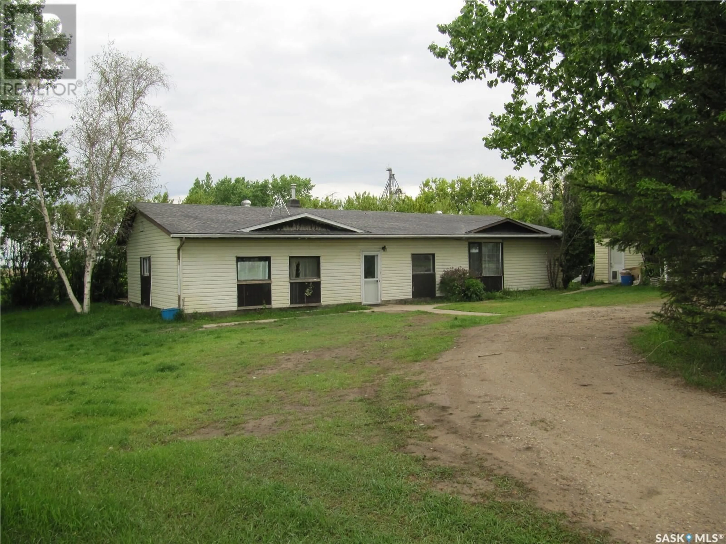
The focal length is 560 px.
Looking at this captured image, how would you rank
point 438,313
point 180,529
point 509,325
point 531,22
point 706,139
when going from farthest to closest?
point 438,313 → point 509,325 → point 531,22 → point 706,139 → point 180,529

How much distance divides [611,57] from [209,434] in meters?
6.51

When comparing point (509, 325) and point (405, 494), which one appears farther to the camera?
point (509, 325)

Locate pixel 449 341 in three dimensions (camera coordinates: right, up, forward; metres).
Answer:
(1.53, -1.23, 9.95)

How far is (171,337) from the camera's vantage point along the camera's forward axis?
1309 centimetres

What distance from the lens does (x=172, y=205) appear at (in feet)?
67.2

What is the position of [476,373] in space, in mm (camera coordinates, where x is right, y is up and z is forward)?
(1442, -1291, 7141)

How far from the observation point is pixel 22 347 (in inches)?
526

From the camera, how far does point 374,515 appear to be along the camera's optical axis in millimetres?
3678

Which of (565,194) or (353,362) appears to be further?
(565,194)

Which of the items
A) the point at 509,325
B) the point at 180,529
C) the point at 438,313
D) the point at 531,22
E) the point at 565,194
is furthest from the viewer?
the point at 565,194

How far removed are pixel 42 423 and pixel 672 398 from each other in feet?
22.4

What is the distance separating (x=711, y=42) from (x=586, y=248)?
19.1m

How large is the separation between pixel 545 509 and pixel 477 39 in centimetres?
722

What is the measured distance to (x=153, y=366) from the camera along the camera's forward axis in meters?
9.38

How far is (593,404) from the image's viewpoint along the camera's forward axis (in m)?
5.67

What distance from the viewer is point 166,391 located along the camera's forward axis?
7.70 metres

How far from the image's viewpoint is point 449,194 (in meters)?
61.2

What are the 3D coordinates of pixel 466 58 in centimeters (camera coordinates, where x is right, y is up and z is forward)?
(164, 339, 891)

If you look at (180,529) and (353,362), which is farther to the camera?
(353,362)

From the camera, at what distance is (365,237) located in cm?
1938

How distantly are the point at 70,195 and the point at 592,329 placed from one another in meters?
19.1

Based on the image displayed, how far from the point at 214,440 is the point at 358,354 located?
14.6 feet
